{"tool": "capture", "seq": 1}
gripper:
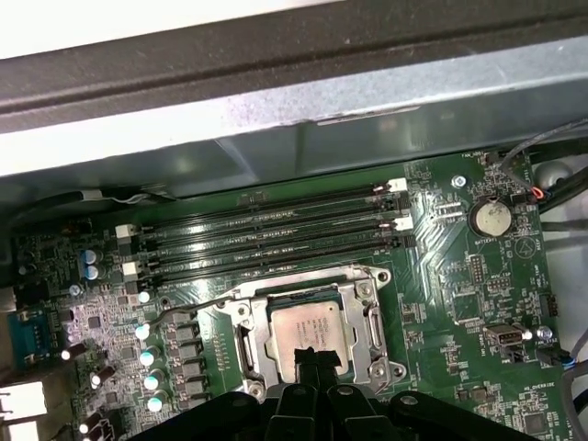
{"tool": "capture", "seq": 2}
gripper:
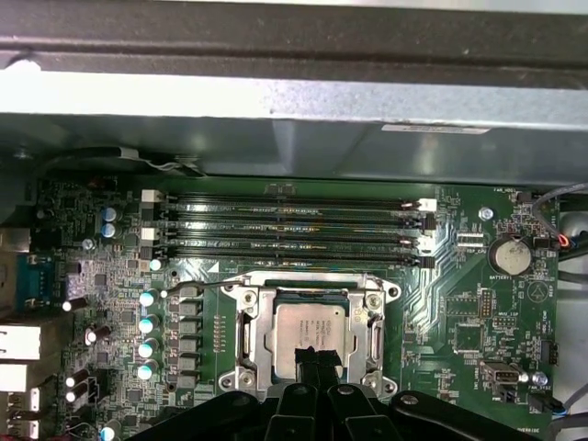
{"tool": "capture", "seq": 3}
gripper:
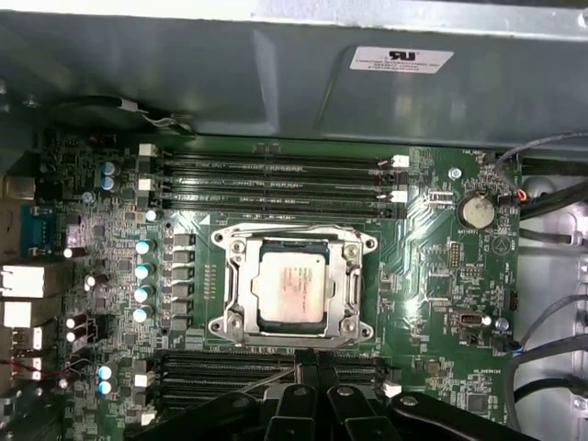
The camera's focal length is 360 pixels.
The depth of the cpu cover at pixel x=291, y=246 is 8.8 inches.
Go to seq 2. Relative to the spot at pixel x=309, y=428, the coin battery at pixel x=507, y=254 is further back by 4.7 inches.
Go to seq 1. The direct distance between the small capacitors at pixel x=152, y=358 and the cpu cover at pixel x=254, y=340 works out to 2.3 inches.
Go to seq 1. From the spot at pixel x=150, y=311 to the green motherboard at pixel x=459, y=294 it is 7.1 inches.
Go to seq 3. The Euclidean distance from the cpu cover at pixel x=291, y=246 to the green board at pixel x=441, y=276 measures 3.8 inches.
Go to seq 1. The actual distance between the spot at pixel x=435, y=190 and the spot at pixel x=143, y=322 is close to 7.3 inches.
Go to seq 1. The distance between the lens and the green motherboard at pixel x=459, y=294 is 8.2 inches.
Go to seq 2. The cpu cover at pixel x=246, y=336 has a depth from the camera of 8.1 inches.
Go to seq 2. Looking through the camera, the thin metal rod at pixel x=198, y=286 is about 8.0 inches away.
